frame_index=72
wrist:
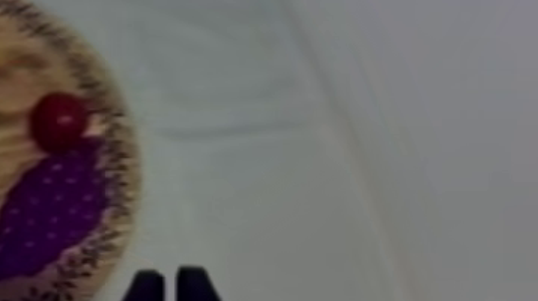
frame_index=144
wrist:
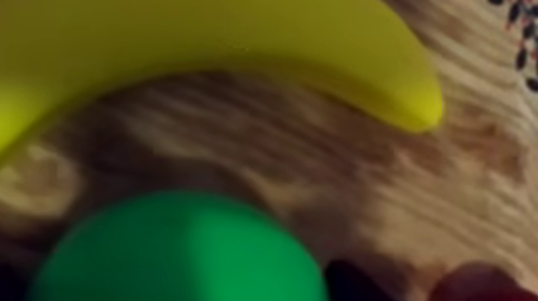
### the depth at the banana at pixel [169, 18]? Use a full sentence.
Relative to the camera, the banana at pixel [169, 18] sits at a depth of 12.7 centimeters.

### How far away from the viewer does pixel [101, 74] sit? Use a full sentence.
The distance from the camera to pixel [101, 74] comes out to 12.3 centimeters.

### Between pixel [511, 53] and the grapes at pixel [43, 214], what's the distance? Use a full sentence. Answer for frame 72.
Pixel [511, 53] and the grapes at pixel [43, 214] sit about 42.9 centimeters from each other.

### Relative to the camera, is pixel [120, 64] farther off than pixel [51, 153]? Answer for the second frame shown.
nope

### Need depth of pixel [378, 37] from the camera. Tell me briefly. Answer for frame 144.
Measured from the camera, pixel [378, 37] is 15.1 centimeters away.

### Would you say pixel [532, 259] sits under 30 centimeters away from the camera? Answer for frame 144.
yep

